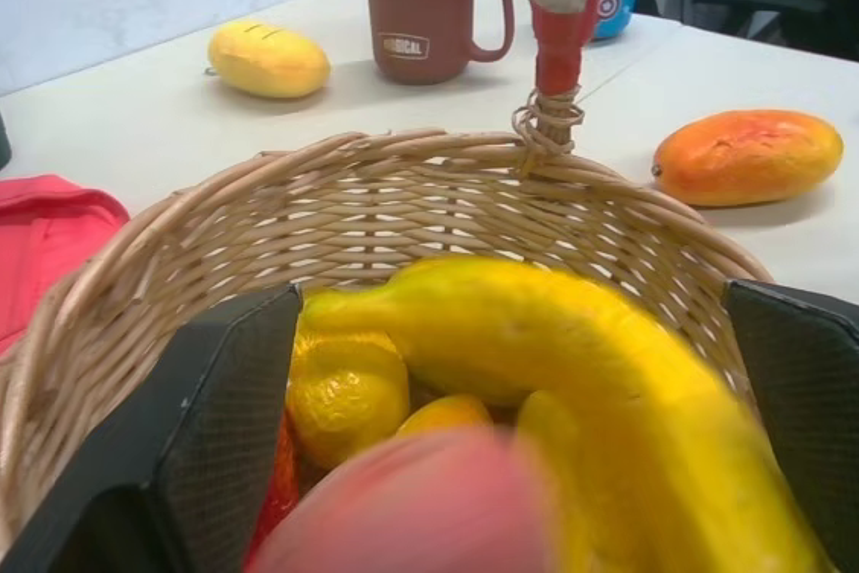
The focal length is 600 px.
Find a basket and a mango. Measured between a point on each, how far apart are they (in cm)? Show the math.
Basket: at (355, 206), depth ≈ 23.8 cm
Mango: at (760, 156), depth ≈ 33.4 cm
Offset across the image ≈ 21.6 cm
Depth offset = 33.4 − 23.8 = 9.6 cm
Total distance = √(offset across the image² + depth offset²) = √(21.6² + 9.6²) = 23.6 cm
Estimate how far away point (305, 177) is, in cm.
22.5
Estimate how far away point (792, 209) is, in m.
0.35
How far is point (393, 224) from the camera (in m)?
0.25
